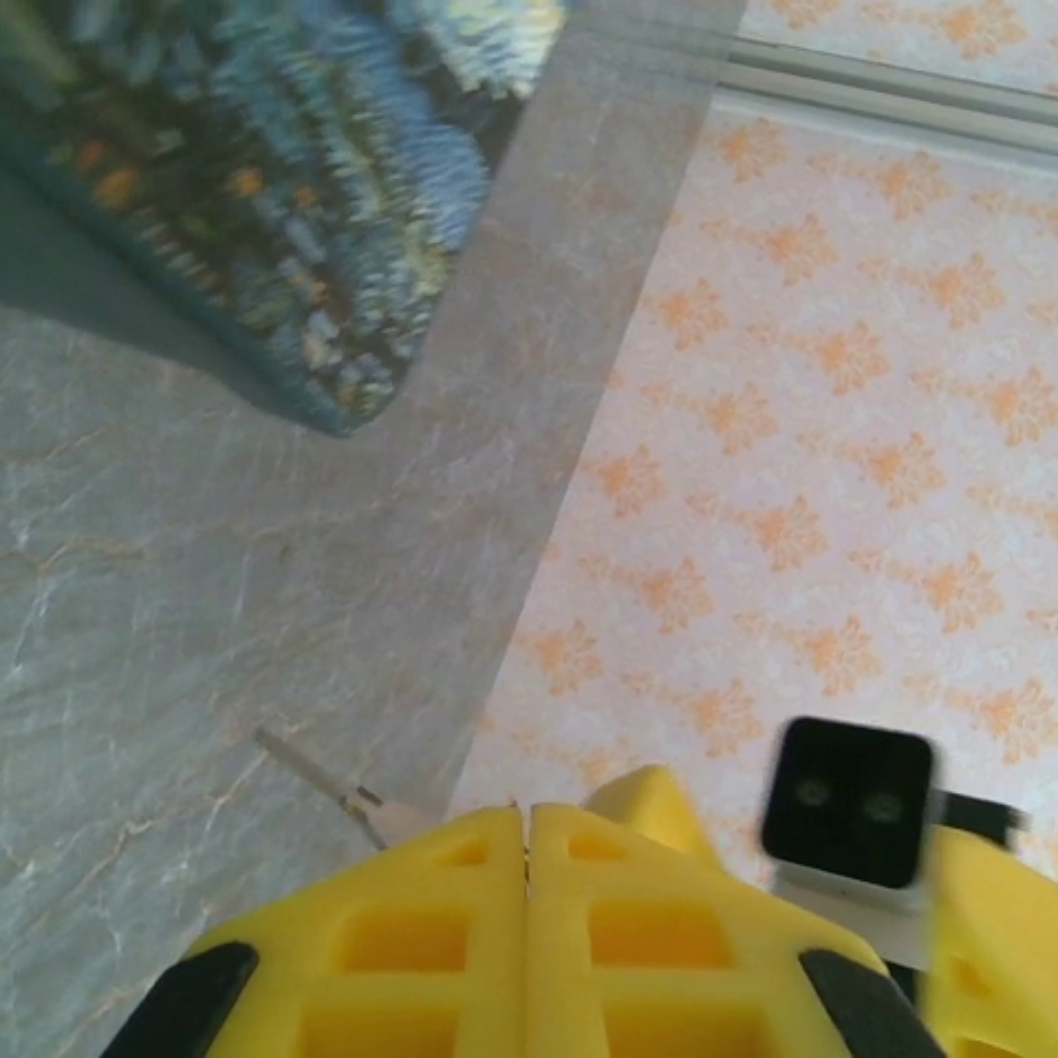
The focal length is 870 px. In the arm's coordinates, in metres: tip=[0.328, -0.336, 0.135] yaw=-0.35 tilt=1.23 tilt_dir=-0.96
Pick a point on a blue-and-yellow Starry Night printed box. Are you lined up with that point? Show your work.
Blue-and-yellow Starry Night printed box: at (261, 155)
Where the gripper would land if it went straight down: left of the picture
Gap right in the picture: about 0.044 m
Gap up in the picture: about 0.045 m
Picture right, in the arm's axes = (cos(yaw), sin(yaw)) = (cos(-0.35), sin(-0.35)) = (0.939, -0.343)
Picture up, in the arm's axes = (-sin(yaw), cos(yaw)) = (0.343, 0.939)
Move = gap right * picture right + gap up * picture up = 0.044 * (0.939, -0.343) + 0.045 * (0.343, 0.939) = (0.057, 0.027) m
New position = tip + move = (0.328, -0.336) + (0.057, 0.027) = (0.385, -0.309) m
Length of the move = sqrt(0.057^2 + 0.027^2) = 0.063 m
Lined up (within 0.02 m)? 0.063 >= 0.02, so no
